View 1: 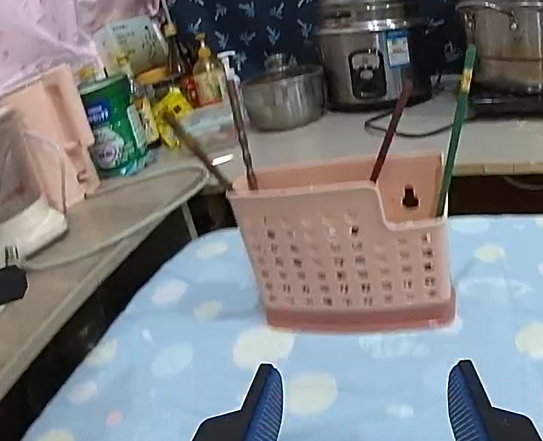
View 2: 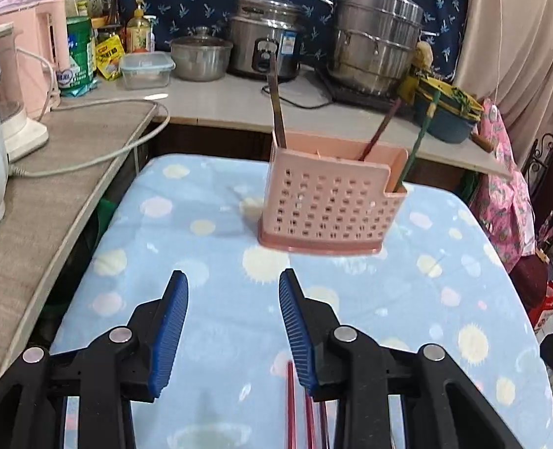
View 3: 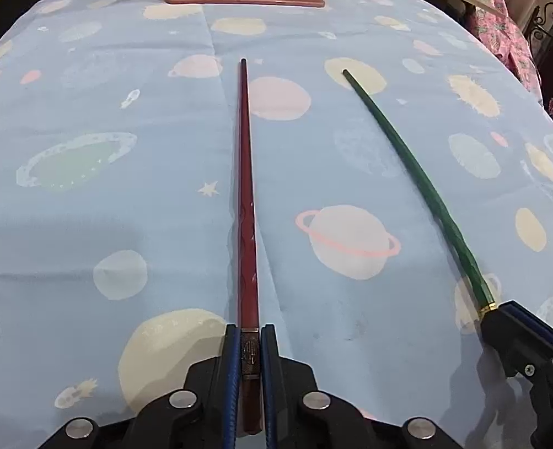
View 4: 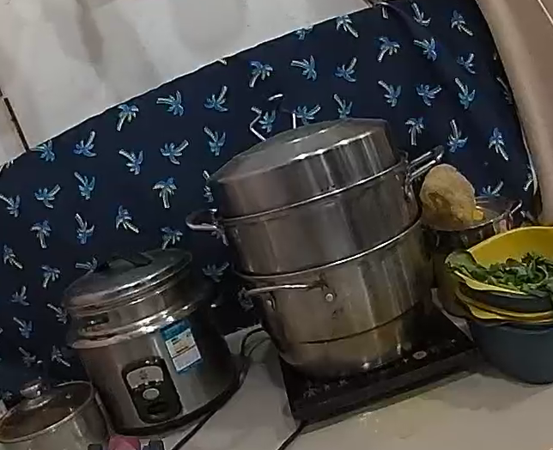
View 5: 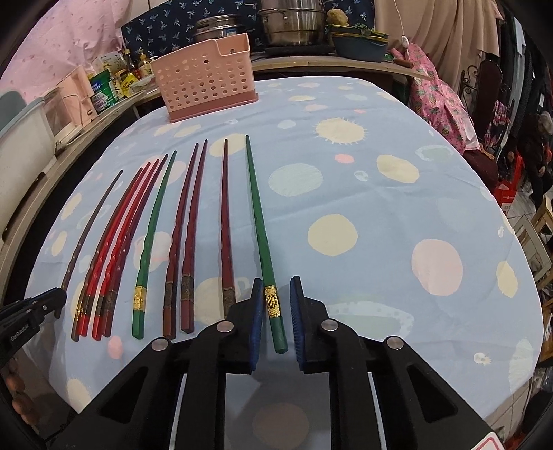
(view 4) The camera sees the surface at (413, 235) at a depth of 71.6 cm.
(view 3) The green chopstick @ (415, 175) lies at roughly 19.4 cm from the camera.
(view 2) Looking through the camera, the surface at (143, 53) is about 72.6 cm away.
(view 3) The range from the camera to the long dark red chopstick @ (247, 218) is 15.5 cm.
